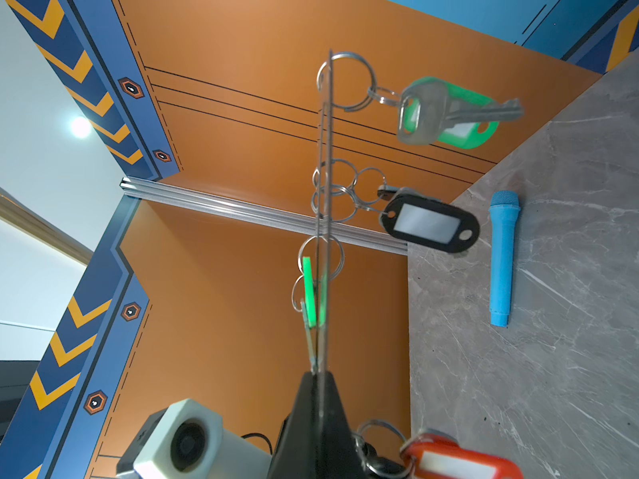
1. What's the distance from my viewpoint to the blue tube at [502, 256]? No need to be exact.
50 cm.
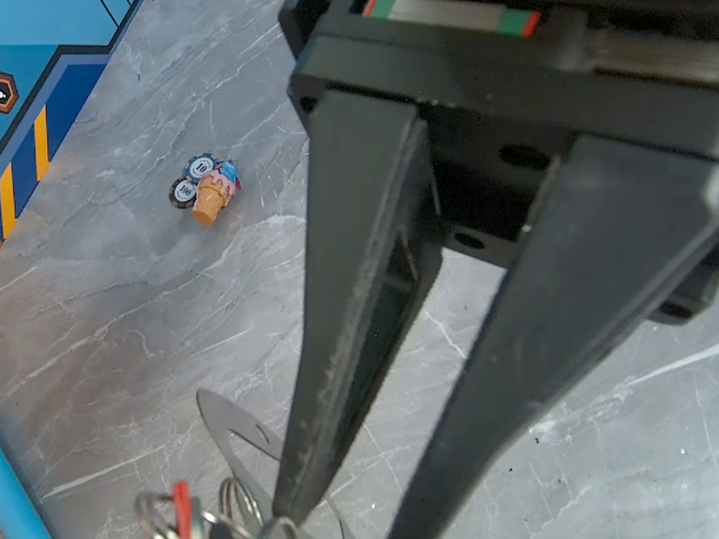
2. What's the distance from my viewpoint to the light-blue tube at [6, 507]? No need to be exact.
40 cm.
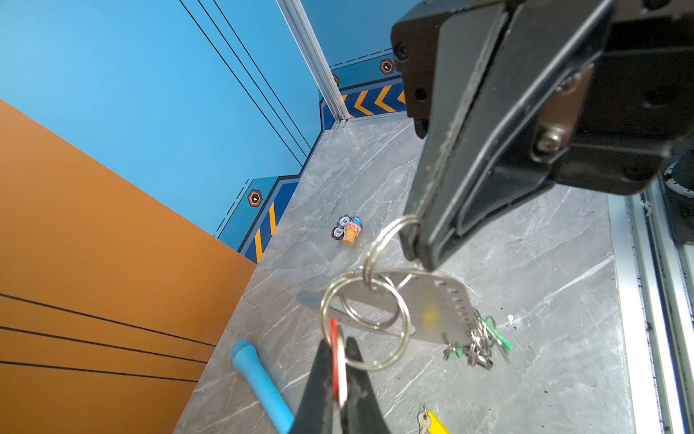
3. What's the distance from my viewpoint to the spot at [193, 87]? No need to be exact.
51 cm.
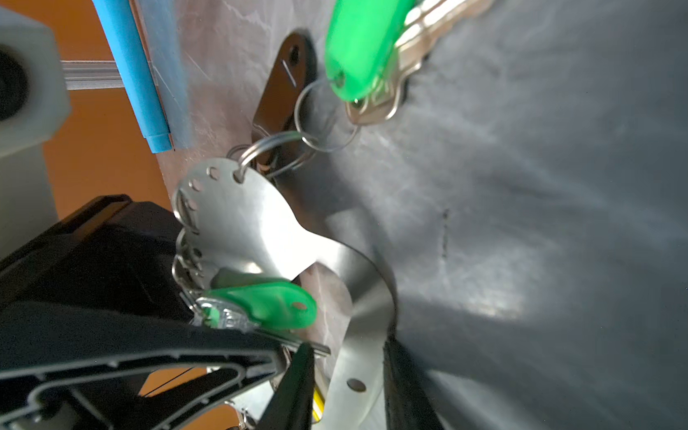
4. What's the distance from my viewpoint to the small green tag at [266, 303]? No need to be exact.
10 cm.
